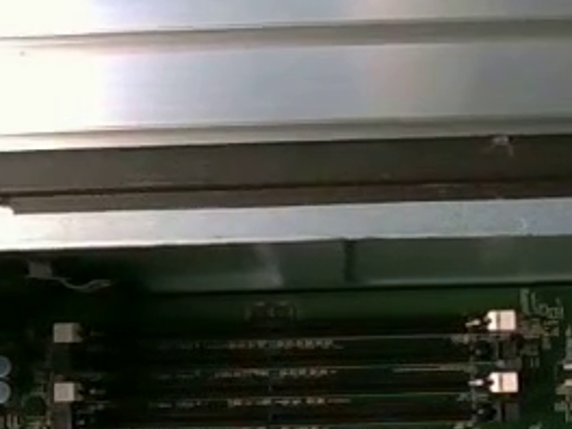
Question: Of pixel (x=557, y=248) and pixel (x=471, y=139), which lies nearer to the camera?
Answer: Pixel (x=471, y=139), I think.

Question: Of pixel (x=258, y=356) and pixel (x=109, y=22), which lies nearer to the camera?
Answer: Pixel (x=258, y=356), I think.

Question: Of pixel (x=170, y=31) and pixel (x=391, y=174), which lies nearer to the camera?
Answer: Pixel (x=391, y=174), I think.

Question: What's the z-distance of pixel (x=133, y=328) from the camera, in inches?
Answer: Roughly 12.1 inches from the viewpoint.

Question: what is distance between pixel (x=170, y=31) and pixel (x=109, y=22)
Report lengths in inches.
Answer: Approximately 1.0 inches.

Question: Could you tell me how far apart pixel (x=391, y=174) and pixel (x=557, y=248) really are, in inches?
Answer: roughly 4.1 inches

